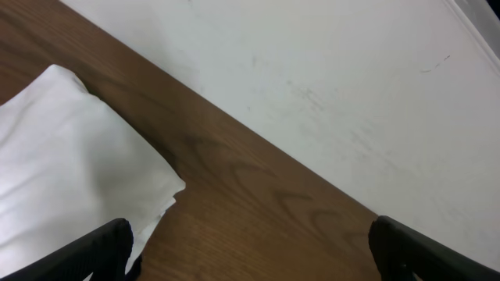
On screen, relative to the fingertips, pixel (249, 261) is lower.
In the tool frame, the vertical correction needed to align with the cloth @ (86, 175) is 0.065 metres down.
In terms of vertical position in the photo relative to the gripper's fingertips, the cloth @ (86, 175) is further up.
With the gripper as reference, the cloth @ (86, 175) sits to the left.
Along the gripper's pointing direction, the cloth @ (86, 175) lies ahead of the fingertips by 0.133 metres.
